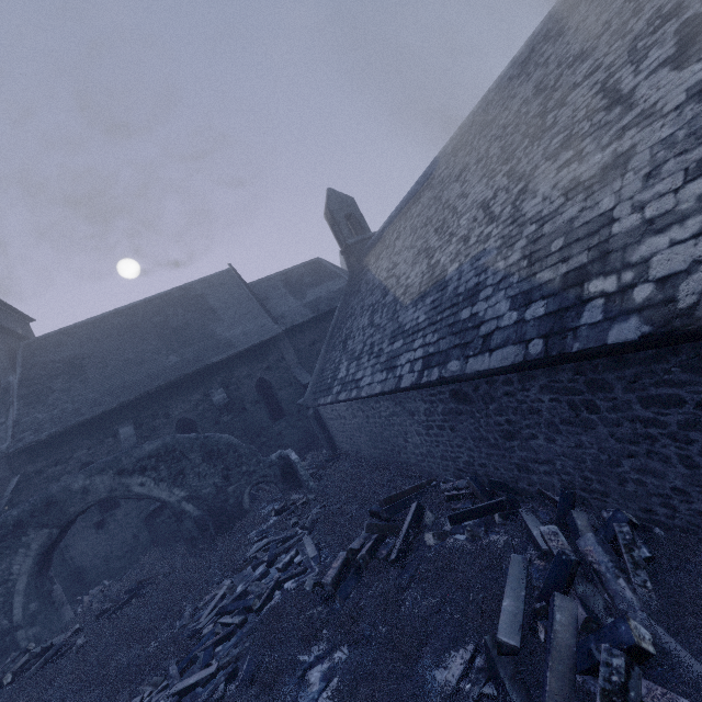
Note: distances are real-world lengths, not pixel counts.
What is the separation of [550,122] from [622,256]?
4.14 meters

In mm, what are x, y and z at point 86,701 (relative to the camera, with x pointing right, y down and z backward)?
(-5339, 7063, -7074)

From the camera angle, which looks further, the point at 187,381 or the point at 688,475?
the point at 187,381

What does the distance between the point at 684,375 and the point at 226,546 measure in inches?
499

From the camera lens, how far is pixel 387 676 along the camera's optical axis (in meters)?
4.26

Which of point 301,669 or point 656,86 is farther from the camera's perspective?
point 301,669

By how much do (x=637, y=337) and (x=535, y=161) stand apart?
4500 millimetres

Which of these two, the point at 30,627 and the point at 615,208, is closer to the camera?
the point at 615,208

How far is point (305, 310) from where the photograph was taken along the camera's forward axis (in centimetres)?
2152

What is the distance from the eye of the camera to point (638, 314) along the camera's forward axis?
11.6 feet

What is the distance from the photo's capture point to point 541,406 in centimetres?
514

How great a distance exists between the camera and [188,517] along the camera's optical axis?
13.1 meters

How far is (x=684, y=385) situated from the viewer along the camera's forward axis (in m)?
3.47

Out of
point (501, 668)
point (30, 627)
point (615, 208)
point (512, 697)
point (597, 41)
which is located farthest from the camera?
point (30, 627)

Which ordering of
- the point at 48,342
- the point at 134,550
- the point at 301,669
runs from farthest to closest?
the point at 48,342 → the point at 134,550 → the point at 301,669

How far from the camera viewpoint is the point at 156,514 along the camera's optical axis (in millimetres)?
15336

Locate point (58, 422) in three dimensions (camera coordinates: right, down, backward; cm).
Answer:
(-1334, 328, -1602)

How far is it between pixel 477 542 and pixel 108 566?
17462 millimetres

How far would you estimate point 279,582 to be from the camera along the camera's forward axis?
820 centimetres

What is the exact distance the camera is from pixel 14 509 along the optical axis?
11992mm

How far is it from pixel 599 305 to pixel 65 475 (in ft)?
67.5

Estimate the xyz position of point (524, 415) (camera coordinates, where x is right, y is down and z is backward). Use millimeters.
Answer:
(2728, 1007, -5508)

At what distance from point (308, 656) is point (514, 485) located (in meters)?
4.48
